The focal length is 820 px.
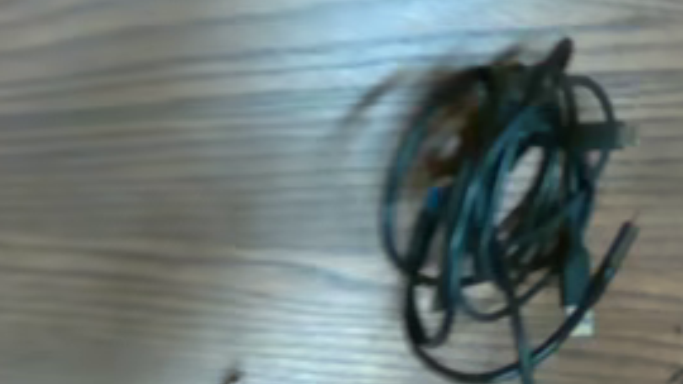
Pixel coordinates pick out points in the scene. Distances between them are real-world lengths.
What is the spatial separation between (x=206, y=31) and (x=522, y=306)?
186mm

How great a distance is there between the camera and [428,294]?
370 millimetres

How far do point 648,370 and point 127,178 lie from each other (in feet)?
0.840

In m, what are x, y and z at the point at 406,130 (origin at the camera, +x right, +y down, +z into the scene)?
(0.029, -0.027, 0.359)

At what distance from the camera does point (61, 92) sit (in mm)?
341

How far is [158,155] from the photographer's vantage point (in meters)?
0.349

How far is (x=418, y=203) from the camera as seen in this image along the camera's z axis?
0.364m

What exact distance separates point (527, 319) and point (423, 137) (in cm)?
9.8

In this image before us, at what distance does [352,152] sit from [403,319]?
7.9cm

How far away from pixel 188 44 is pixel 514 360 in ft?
0.666

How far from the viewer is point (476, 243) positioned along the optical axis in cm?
35.2

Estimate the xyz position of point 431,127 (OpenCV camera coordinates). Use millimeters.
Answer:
(40, -28, 360)

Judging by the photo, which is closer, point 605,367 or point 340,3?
point 340,3

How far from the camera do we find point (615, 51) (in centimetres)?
36.4

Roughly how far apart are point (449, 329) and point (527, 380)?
0.048m

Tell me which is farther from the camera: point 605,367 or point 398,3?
point 605,367

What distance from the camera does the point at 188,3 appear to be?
0.341 meters

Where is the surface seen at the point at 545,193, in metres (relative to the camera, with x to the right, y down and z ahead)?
(0.090, 0.000, 0.360)

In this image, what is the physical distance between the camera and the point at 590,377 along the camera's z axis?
0.386 meters

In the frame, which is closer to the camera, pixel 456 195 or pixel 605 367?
pixel 456 195

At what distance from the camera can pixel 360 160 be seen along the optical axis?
35.8 centimetres
